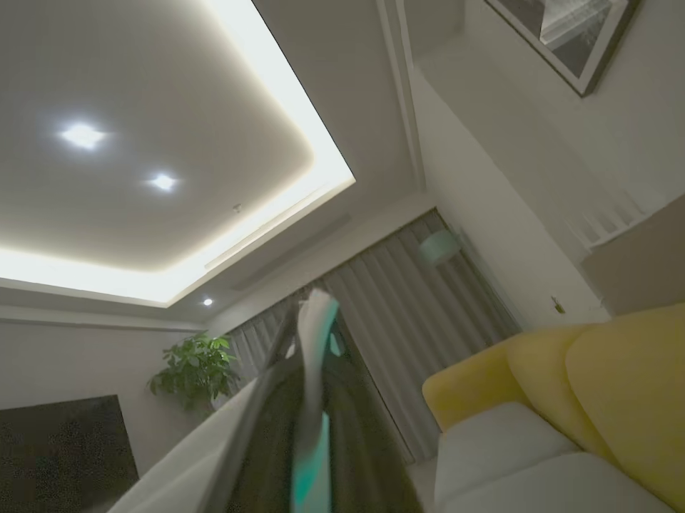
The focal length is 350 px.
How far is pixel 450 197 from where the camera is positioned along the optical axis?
282.7 cm

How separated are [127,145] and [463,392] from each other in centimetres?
250.5

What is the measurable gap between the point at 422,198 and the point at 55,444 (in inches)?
136.59

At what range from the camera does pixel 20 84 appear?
1.35 meters

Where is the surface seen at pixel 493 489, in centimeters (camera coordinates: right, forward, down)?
(47.4, 107.9, 73.0)

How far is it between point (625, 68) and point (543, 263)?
2.808ft

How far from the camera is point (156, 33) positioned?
58.54 inches

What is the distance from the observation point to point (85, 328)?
8.203 feet

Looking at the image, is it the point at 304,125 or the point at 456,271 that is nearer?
the point at 304,125

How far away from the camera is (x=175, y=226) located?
8.332ft

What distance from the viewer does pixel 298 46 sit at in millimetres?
1822

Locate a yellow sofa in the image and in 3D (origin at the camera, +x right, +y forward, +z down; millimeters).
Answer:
[638,384], at (595, 724, 258)

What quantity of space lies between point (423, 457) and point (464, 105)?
8.963 ft

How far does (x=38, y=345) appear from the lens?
2102mm

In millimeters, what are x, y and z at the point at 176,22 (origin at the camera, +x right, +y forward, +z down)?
(-703, 1495, -995)

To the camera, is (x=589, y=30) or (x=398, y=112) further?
(x=398, y=112)

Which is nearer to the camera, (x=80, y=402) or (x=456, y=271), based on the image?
(x=80, y=402)

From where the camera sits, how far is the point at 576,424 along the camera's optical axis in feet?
4.28

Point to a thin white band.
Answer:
(320, 302)
